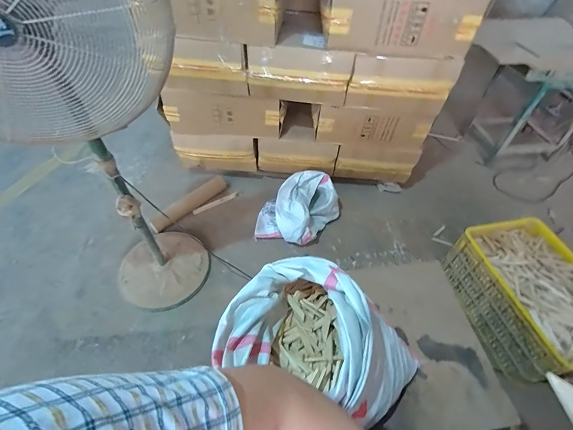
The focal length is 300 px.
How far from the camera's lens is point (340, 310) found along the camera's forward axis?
0.62 m

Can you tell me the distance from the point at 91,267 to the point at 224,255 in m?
0.61

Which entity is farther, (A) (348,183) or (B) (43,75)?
(A) (348,183)

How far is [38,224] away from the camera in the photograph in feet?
5.38

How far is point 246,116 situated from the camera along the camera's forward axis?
1.52 meters

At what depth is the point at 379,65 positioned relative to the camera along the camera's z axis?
1222 millimetres

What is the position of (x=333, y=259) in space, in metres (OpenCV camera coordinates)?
(0.248, 0.228, 1.539)

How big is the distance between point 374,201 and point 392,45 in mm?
872

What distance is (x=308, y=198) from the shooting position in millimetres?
1598

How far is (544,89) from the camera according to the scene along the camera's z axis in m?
1.54

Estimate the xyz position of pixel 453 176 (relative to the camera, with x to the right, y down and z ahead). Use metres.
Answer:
(1.076, -0.247, 1.864)

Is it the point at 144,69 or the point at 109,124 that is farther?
the point at 109,124

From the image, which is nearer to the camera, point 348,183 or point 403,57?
point 403,57

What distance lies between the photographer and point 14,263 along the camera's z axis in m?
1.47

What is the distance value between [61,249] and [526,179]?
2741 millimetres

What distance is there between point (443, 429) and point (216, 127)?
4.986 feet

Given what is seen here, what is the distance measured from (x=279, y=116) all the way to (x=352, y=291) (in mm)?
1097

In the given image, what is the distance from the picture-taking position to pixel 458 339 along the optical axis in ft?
3.00

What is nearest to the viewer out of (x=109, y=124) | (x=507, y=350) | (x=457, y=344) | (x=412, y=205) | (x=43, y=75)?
(x=43, y=75)

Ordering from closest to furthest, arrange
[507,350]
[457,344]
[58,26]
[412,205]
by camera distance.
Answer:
[58,26] → [457,344] → [507,350] → [412,205]

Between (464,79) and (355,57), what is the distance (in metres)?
1.23

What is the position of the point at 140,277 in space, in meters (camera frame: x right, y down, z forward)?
(-0.677, 0.291, 1.410)

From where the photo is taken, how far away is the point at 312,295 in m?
0.87
